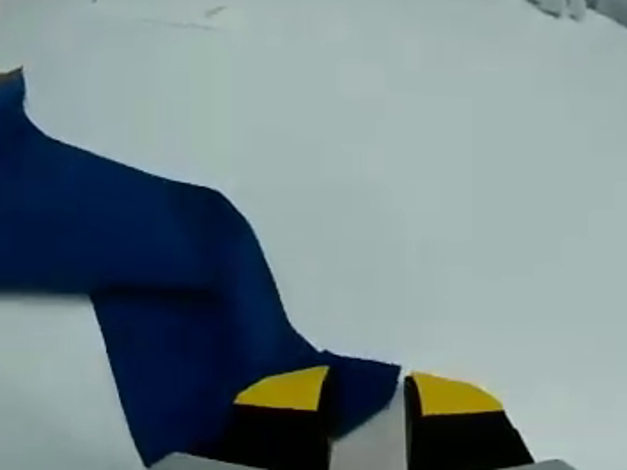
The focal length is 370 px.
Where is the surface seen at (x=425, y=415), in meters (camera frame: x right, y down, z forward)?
(0.026, 0.045, 0.081)

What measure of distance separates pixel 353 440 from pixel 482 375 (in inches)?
2.18

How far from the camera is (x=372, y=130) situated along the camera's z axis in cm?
21.0

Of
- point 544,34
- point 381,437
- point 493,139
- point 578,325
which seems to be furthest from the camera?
point 544,34

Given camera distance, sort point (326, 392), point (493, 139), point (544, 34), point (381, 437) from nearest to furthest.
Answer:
point (326, 392) < point (381, 437) < point (493, 139) < point (544, 34)

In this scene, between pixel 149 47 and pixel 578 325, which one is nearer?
pixel 578 325

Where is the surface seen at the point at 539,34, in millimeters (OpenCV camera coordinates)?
(280, -250, 358)

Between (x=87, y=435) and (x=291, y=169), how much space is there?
0.155m

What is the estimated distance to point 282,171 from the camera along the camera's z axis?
0.187 metres

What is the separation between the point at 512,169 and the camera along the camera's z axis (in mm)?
197

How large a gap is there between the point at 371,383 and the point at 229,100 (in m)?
0.183

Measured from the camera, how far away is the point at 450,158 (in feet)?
0.653

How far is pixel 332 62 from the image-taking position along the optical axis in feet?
0.841

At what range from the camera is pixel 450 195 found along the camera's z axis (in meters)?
0.182

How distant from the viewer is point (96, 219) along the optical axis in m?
0.157

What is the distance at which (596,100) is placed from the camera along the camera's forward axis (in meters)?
0.268

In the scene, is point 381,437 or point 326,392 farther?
point 381,437

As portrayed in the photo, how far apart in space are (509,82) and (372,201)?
19.3 centimetres

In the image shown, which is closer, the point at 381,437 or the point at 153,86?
the point at 381,437

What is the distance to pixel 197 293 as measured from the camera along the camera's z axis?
14.1 cm

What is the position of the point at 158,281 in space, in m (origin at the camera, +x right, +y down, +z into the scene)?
(-0.062, 0.019, 0.140)

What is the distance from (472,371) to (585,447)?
0.064 metres

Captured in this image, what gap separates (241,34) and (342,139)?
0.159 metres
